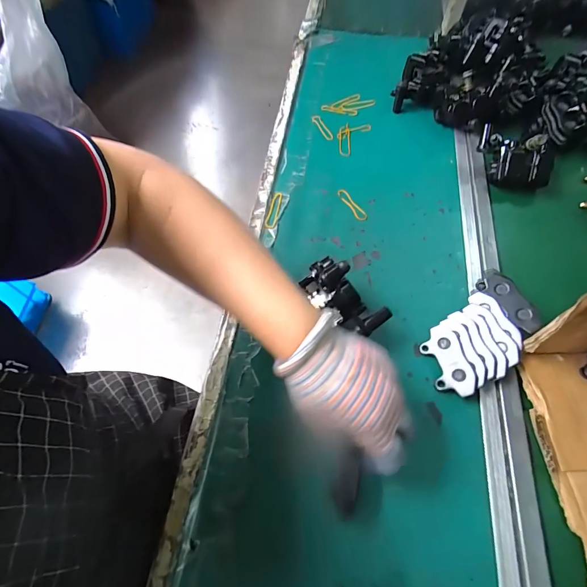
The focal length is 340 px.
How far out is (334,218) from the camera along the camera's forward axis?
18.22 inches

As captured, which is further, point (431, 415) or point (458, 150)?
point (458, 150)

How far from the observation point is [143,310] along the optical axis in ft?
4.060

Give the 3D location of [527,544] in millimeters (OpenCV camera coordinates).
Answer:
(202, 217, 298)

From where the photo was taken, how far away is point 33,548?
6.54 inches

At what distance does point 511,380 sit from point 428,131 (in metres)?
0.413

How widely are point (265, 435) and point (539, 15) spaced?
91.4 centimetres

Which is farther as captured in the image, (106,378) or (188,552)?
(106,378)

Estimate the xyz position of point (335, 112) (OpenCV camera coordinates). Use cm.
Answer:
(7.2, -30.8, 58.7)

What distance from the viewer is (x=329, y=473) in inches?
12.49

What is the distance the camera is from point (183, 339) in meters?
1.194

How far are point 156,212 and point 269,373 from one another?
19.7cm

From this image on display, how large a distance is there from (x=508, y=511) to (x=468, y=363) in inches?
5.14

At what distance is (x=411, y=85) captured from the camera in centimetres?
55.9

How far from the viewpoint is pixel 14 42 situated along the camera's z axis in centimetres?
118.7

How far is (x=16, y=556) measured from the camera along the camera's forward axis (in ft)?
0.517

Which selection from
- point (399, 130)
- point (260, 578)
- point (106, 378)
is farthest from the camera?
point (399, 130)

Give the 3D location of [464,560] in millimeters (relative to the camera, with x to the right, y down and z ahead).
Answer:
(143, 224, 289)

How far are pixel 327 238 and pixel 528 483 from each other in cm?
33.0

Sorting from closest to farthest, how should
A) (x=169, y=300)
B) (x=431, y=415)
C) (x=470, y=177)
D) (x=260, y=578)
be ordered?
1. (x=260, y=578)
2. (x=431, y=415)
3. (x=470, y=177)
4. (x=169, y=300)

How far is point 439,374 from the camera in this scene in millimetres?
363

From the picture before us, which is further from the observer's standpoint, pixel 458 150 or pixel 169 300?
pixel 169 300

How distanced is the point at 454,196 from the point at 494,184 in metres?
0.059
